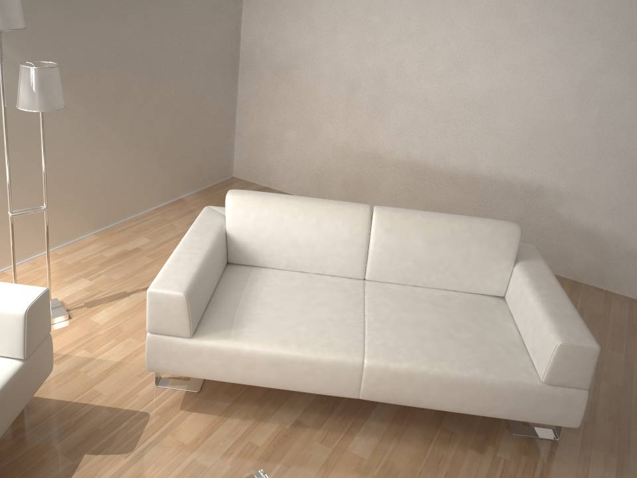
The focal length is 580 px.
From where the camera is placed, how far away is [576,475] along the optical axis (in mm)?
2506

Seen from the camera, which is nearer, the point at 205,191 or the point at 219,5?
the point at 219,5

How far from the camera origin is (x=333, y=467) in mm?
2417

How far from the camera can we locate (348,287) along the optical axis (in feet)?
9.34

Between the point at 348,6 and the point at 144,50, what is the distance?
59.3 inches

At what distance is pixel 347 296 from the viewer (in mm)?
2773

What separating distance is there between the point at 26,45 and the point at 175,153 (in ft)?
4.92

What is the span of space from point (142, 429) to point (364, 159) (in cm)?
265

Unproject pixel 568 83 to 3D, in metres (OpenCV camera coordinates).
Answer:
(1.59, -0.98, 3.58)

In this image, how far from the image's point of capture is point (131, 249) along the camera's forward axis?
12.5 ft

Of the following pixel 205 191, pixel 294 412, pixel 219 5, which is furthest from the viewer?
pixel 205 191

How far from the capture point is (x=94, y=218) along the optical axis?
391 centimetres

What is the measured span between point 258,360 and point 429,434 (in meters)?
0.81

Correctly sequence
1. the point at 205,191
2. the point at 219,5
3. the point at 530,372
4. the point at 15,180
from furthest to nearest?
the point at 205,191
the point at 219,5
the point at 15,180
the point at 530,372

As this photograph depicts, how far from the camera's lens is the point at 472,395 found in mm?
2418

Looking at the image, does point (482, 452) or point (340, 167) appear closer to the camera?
point (482, 452)

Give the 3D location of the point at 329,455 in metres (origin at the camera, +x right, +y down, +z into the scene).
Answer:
(0.04, 0.85, 2.47)

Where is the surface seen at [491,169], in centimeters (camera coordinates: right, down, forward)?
(121, -48, 403)

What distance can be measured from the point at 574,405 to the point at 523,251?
821 mm

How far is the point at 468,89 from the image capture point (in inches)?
154

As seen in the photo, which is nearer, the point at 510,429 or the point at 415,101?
the point at 510,429

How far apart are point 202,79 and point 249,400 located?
2651 millimetres

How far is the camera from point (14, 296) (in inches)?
86.4
